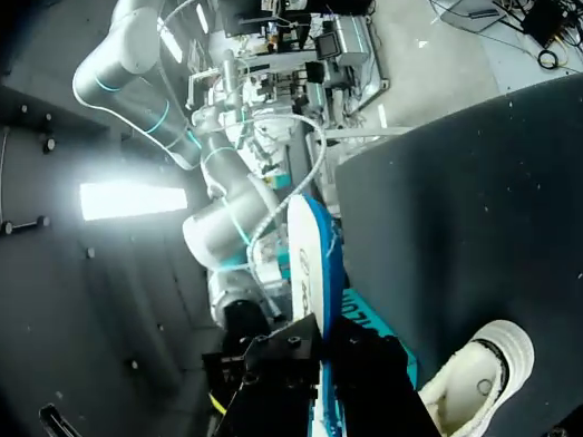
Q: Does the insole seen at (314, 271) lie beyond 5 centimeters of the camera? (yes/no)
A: Yes
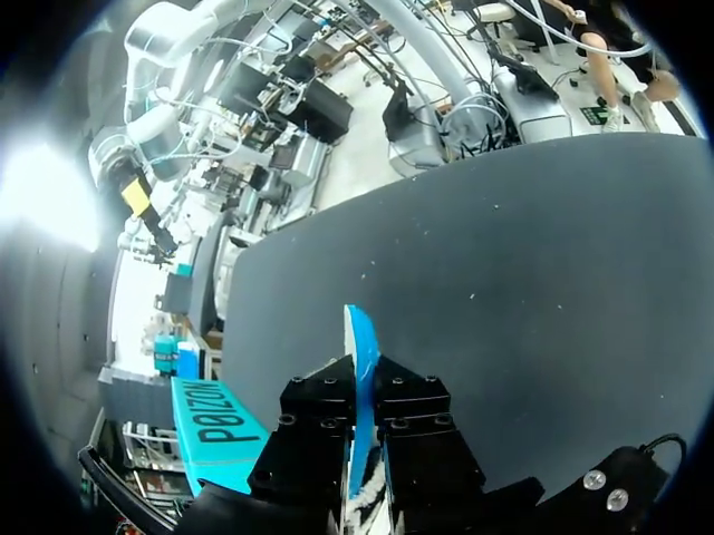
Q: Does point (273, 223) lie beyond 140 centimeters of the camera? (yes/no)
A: Yes
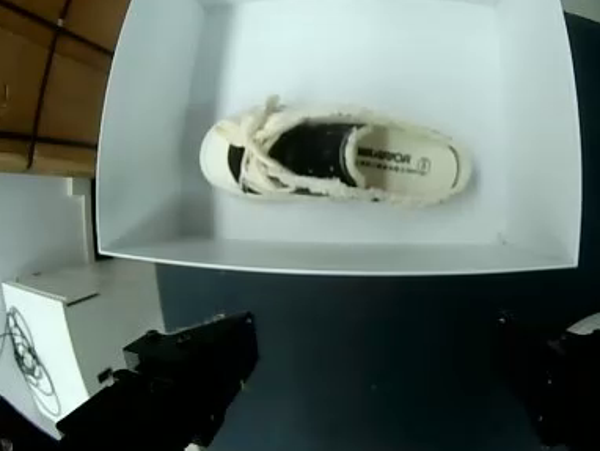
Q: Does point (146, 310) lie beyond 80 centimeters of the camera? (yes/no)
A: Yes
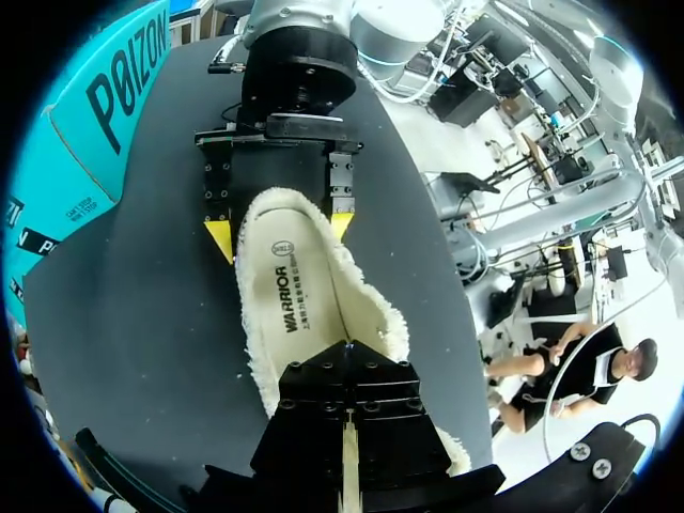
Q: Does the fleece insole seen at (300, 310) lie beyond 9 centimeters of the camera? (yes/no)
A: Yes
